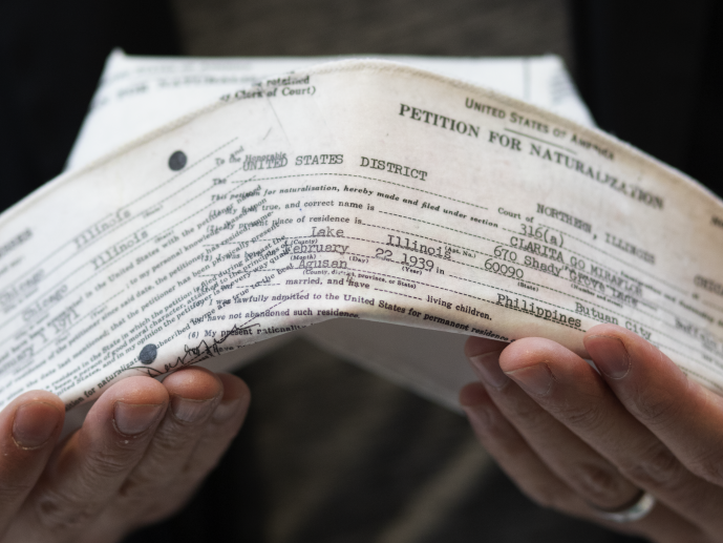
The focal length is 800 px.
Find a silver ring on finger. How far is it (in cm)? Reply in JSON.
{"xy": [630, 510], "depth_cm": 29.8}
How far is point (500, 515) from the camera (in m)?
0.40
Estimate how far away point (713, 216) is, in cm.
24.1
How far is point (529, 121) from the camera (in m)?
0.23
